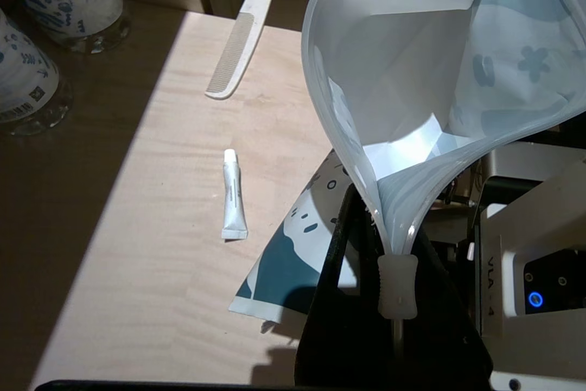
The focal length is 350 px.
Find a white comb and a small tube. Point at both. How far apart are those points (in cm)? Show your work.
White comb: pixel (246, 33), depth ≈ 33.4 cm
Small tube: pixel (233, 224), depth ≈ 26.3 cm
Difference across the image ≈ 17.8 cm
Depth difference = 33.4 - 26.3 = 7.1 cm
Total distance = √(difference across the image² + depth difference²) = √(17.8² + 7.1²) = 19.2 cm
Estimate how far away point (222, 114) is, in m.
0.305
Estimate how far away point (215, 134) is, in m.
0.297
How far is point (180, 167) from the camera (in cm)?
28.5
